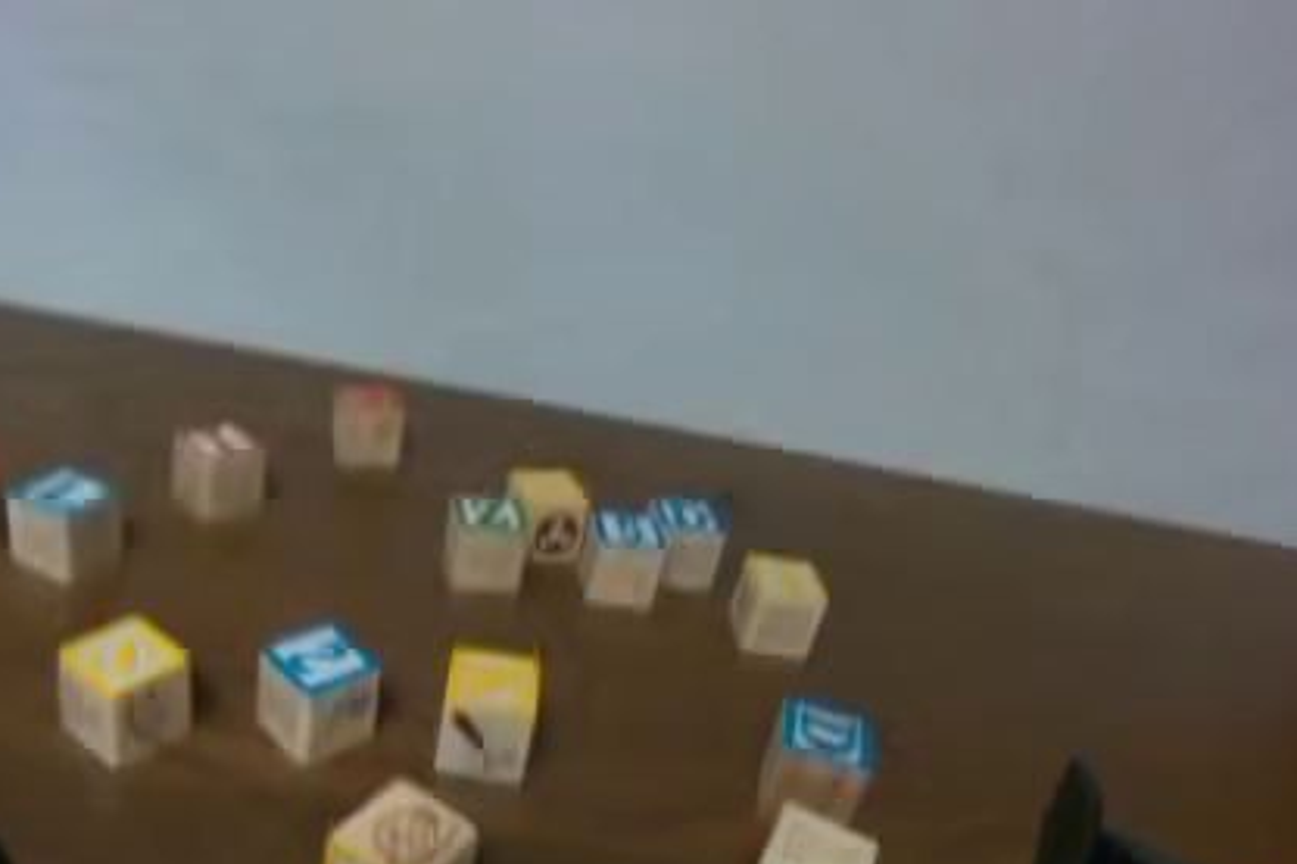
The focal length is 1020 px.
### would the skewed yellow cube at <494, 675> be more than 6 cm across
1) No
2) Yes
1

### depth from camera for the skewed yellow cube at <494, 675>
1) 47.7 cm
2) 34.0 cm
2

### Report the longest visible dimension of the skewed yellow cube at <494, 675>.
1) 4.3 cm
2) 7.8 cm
1

